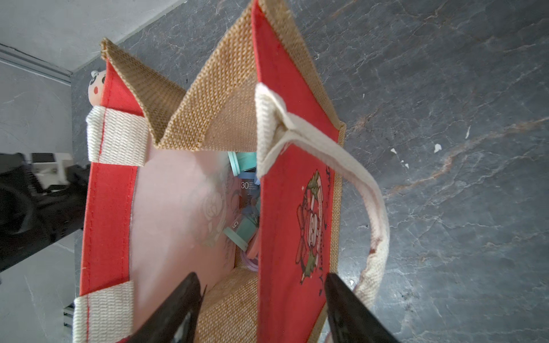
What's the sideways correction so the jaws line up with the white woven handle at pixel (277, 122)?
Right 0.4 cm.
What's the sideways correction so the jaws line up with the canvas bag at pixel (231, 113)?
Left 2.4 cm.
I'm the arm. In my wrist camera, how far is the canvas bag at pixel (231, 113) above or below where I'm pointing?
Up 6.3 cm.
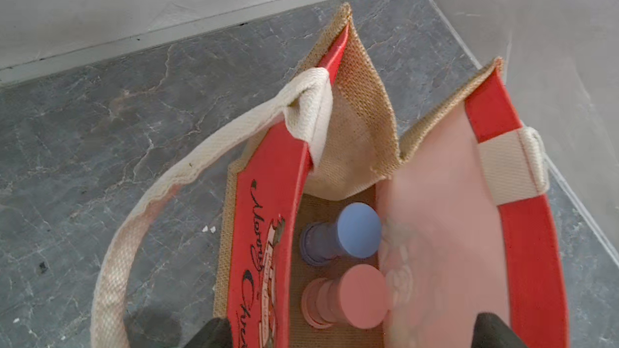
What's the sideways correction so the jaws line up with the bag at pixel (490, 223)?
Right 8.5 cm.
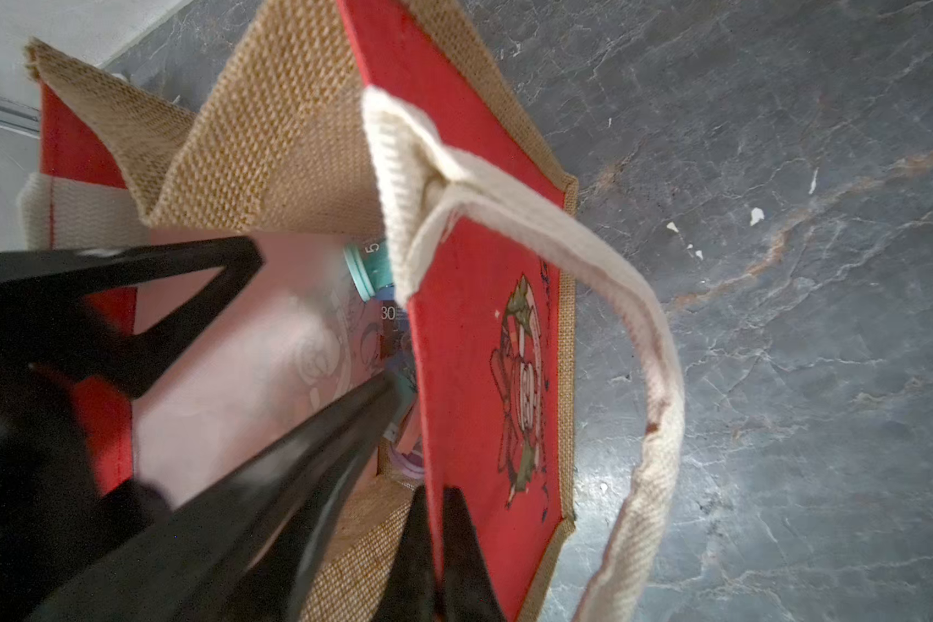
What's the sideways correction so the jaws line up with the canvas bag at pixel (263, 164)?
Left 5.1 cm.
